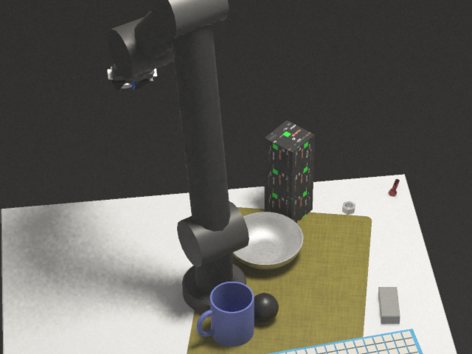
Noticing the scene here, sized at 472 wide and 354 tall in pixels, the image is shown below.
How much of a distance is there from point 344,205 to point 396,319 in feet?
1.110

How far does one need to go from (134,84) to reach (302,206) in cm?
43.9

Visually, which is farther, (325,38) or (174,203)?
(325,38)

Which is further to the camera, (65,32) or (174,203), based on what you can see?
(65,32)

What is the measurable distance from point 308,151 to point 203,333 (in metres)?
0.445

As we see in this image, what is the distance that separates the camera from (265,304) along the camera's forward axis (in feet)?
10.350

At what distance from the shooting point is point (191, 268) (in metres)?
3.256

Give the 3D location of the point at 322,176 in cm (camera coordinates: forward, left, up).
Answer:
(458.4, -24.3, 0.1)

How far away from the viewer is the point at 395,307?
3186 millimetres

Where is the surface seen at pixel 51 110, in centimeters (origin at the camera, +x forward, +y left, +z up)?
(481.5, 54.5, 19.7)

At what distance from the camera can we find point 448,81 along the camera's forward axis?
4898 millimetres

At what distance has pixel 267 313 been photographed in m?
3.156

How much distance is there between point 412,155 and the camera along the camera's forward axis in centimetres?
464.6

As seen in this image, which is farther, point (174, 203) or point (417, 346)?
point (174, 203)

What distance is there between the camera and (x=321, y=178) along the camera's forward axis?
458.0 cm

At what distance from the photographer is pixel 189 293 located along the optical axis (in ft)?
10.509

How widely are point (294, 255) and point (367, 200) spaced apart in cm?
26.5

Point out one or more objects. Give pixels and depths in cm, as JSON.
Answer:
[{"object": "mug", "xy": [230, 314], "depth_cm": 308.4}, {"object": "nut", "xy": [348, 207], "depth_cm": 343.6}]
